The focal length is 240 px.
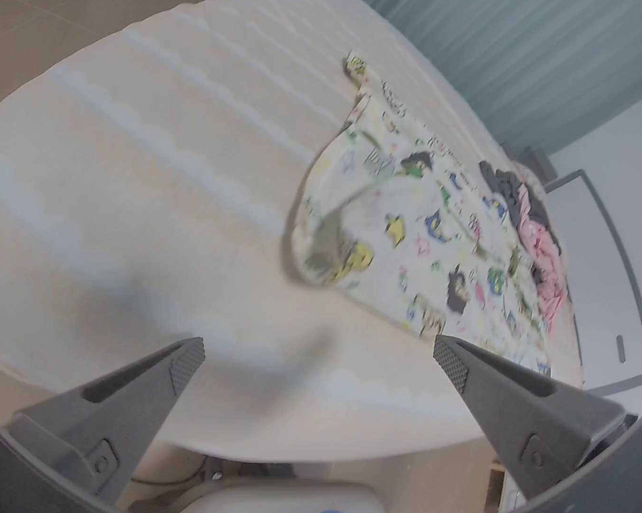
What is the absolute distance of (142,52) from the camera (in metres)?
0.13

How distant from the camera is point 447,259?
0.27 metres

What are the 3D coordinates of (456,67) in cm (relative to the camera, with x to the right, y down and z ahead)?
(86.7, -115.2, 112.7)

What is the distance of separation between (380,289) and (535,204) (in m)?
0.88

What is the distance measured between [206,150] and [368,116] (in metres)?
0.21

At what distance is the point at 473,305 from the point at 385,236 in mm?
205

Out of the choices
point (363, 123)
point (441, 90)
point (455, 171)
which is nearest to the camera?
point (363, 123)

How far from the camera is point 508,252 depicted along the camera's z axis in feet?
1.37

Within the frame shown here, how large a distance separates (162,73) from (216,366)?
0.675 ft

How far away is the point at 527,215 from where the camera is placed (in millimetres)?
611

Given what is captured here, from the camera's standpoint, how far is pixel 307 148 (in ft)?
0.65

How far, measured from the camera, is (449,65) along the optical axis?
112.9 cm

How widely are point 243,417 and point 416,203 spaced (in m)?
0.18

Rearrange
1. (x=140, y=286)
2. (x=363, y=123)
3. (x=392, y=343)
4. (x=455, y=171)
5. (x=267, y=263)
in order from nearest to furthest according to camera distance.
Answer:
(x=140, y=286) < (x=267, y=263) < (x=392, y=343) < (x=363, y=123) < (x=455, y=171)

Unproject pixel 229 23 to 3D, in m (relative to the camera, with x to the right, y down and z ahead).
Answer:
(-0.110, -0.270, 0.198)

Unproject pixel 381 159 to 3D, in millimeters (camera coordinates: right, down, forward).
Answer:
(70, -110, 261)

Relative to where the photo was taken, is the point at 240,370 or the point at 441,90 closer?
the point at 240,370

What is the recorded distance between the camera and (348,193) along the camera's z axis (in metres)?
0.21

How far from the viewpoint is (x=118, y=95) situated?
0.11 metres

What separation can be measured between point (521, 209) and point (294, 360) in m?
0.80

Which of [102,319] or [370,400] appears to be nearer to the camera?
[102,319]

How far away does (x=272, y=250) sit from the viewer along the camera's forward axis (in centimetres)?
14.8

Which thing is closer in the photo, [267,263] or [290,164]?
[267,263]
